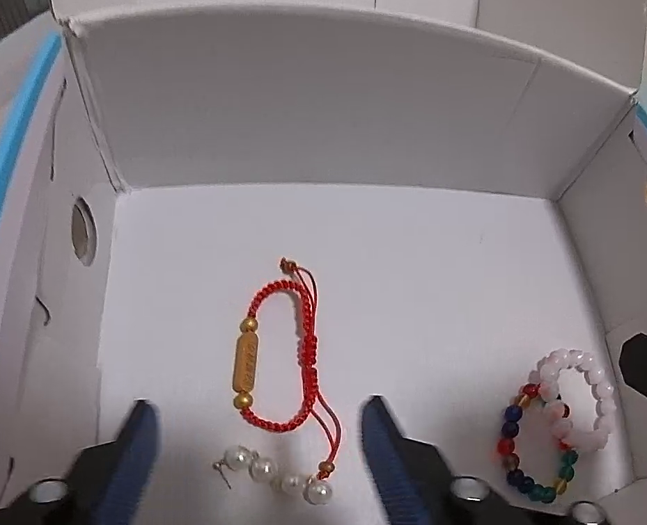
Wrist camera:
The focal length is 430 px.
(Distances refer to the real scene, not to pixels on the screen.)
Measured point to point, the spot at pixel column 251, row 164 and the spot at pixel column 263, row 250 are 5 centimetres apart.
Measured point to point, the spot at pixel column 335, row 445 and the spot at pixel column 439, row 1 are 43 centimetres apart.
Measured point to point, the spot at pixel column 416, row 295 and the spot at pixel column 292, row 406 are 9 centimetres apart.
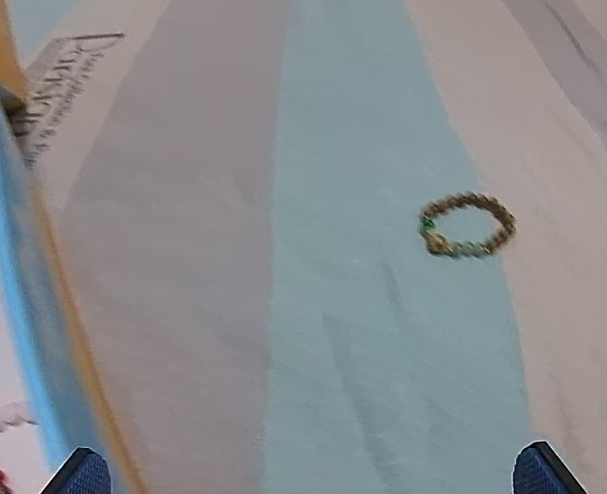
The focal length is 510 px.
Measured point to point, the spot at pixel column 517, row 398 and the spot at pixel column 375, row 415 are 8 centimetres apart.
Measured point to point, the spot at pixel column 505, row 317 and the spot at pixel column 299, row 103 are 24 centimetres apart.
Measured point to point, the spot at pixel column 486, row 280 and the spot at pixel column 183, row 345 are 18 centimetres apart.
